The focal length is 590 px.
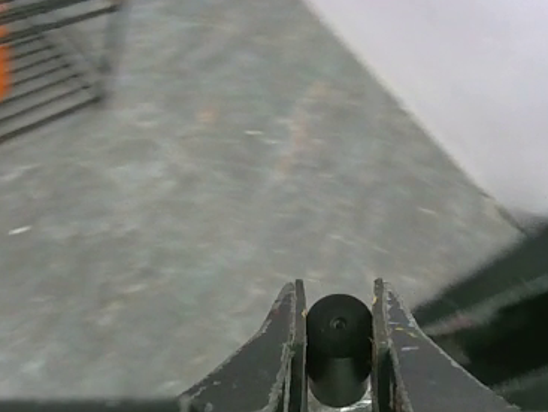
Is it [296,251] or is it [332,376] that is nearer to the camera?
[332,376]

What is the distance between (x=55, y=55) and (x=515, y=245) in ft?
1.896

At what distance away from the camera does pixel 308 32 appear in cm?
80.5

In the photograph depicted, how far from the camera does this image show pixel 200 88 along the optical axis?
685mm

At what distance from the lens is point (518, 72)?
708 mm

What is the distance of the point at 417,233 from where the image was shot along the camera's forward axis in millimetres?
700

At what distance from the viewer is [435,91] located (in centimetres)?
80.6

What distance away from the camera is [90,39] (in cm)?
66.2

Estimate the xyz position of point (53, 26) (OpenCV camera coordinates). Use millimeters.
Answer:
(-229, -188, 652)

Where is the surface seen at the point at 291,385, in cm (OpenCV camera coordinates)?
(0.3, 2.8, 8.9)

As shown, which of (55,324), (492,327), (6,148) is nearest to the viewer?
(492,327)

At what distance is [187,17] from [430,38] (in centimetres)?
31.6

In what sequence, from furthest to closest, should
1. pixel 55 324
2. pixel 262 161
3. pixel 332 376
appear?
pixel 262 161 > pixel 55 324 > pixel 332 376

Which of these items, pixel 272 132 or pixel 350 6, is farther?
pixel 350 6

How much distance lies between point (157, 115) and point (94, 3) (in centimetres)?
15.9

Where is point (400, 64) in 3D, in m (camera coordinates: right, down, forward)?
(0.182, -0.202, 0.826)

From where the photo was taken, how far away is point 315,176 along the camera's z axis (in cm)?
68.4

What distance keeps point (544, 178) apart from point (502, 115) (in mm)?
102

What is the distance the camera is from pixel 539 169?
747mm

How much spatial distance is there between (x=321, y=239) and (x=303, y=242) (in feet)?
0.075

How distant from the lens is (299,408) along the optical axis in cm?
9.0

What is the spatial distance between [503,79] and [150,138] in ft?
1.455

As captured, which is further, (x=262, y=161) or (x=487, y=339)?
(x=262, y=161)
